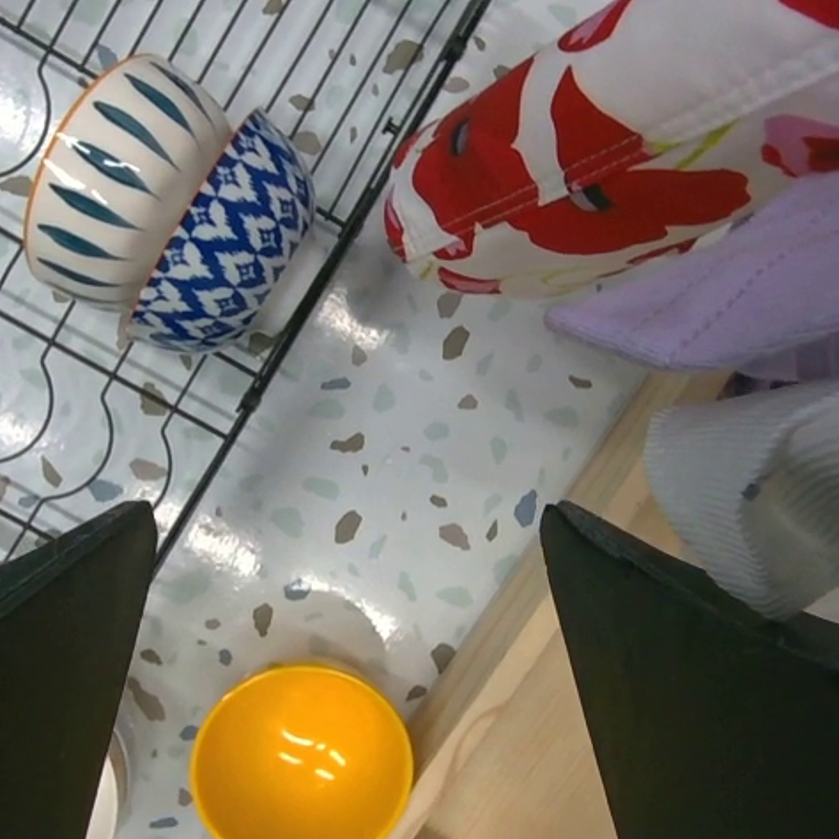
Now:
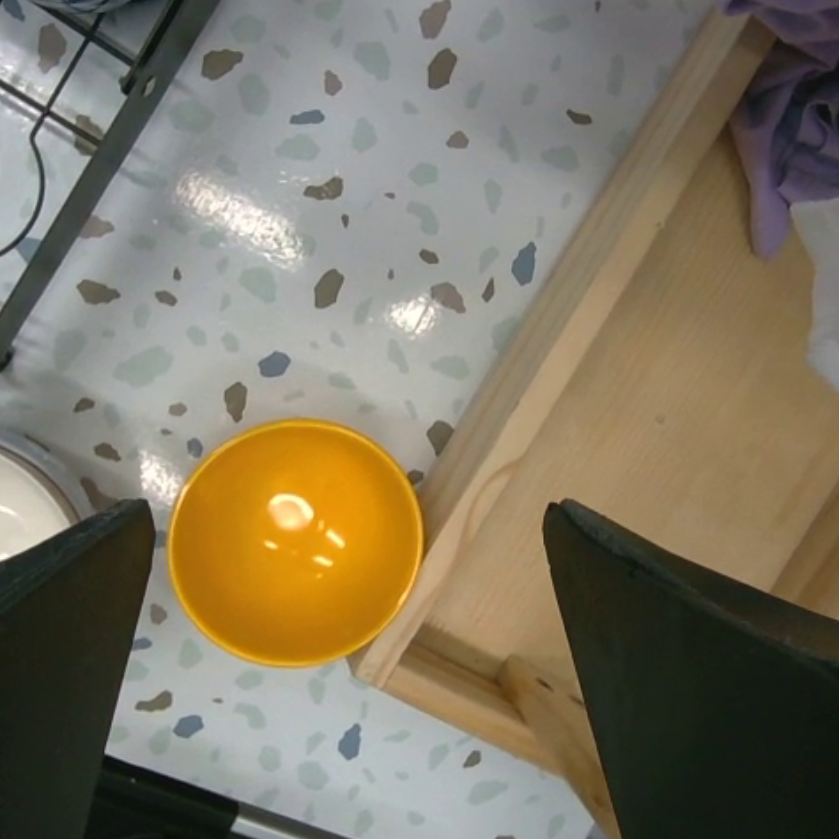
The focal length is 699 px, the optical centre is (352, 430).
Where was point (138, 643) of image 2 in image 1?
[166, 821]
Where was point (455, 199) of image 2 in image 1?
[464, 452]
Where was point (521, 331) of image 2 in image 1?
[519, 572]
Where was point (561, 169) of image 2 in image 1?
[563, 426]
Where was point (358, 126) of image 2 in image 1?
[379, 391]
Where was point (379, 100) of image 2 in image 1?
[399, 369]
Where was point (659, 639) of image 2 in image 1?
on the gripper
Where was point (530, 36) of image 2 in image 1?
[536, 314]
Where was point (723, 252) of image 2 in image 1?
hidden
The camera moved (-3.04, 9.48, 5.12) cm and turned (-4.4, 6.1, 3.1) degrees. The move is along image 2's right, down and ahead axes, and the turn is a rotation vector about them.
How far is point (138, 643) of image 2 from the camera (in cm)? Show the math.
Same point in image 1: (166, 821)
Lens distortion: small
Corrected for the turn = (166, 821) rotated by (4.4, -6.1, -3.1) degrees = (113, 776)
Disparity in y = 776 - 643 = 133 px
Pixels from centre = 776 - 430 = 346 px
Depth = (focal length * move down - pixels from centre * move ahead) / disparity = (699 * 9.48 - 346 * 5.12) / 133 = (6626.52 - 1771.52) / 133 = 4855 / 133 = 36.5 cm
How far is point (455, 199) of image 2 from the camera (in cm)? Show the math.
Same point in image 1: (464, 452)
Lens distortion: small
Corrected for the turn = (464, 452) rotated by (4.4, -6.1, -3.1) degrees = (388, 394)
Disparity in y = 394 - 199 = 195 px
Pixels from centre = 394 - 430 = -36 px
Depth = (focal length * move down - pixels from centre * move ahead) / disparity = (699 * 9.48 - (-36) * 5.12) / 195 = (6626.52 - (-184.32)) / 195 = 6810.84 / 195 = 34.9 cm
